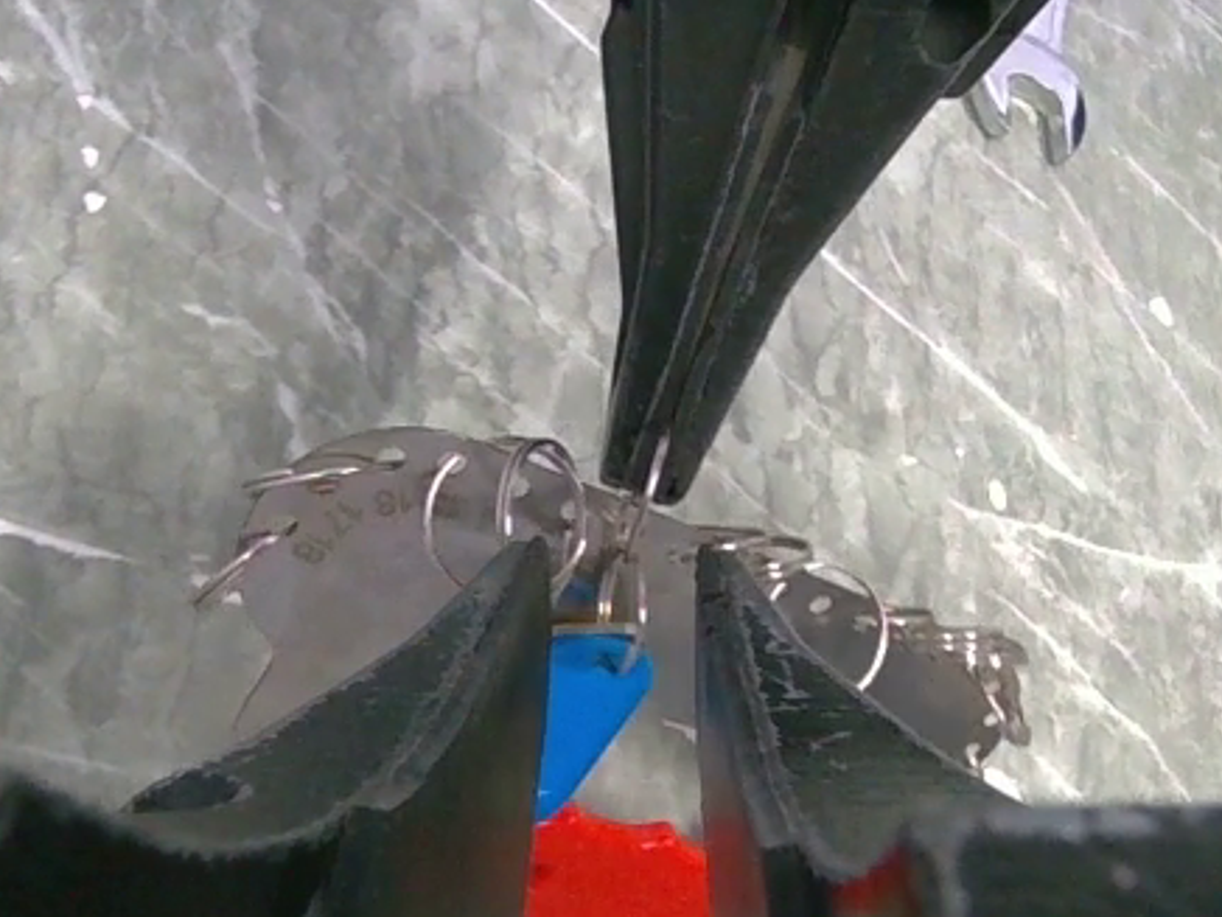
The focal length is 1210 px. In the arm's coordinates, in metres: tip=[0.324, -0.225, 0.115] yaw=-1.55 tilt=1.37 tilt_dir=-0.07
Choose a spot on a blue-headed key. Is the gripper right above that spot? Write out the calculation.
Blue-headed key: pixel (589, 699)
Going straight down, the gripper lands at: (425, 730)
Gap right in the image ≈ 0.009 m
Gap up in the image ≈ -0.007 m (measured parallel to the ground, though from here the point appears above the landing spot)
Image right, in the arm's axes = (cos(yaw), sin(yaw)) = (cos(-1.55), sin(-1.55)) = (0.021, -1.000)
Image up, in the arm's axes = (-sin(yaw), cos(yaw)) = (1.000, 0.021)
Move = gap right × image right + gap up × image up = 0.009 × (0.021, -1.000) + (-0.007) × (1.000, 0.021) = (-0.007, -0.009) m
New position = tip + move = (0.324, -0.225) + (-0.007, -0.009) = (0.317, -0.234) m
Length of the move = √((-0.007)² + (-0.009)²) = 0.011 m
Lined up (within 0.02 m)? 0.011 < 0.02, so yes
